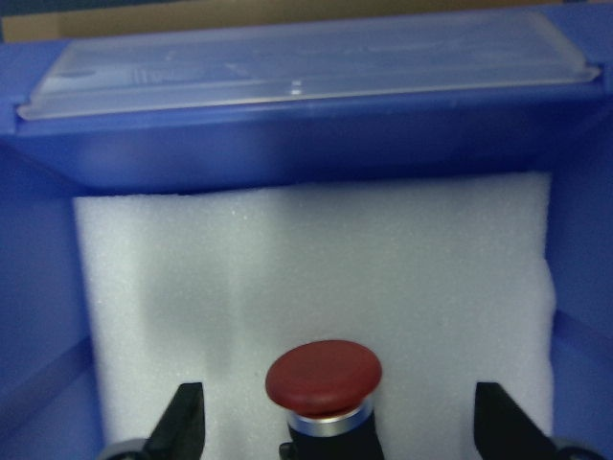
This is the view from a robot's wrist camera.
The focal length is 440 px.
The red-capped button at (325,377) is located 0.8 centimetres from the end effector's fingertips.
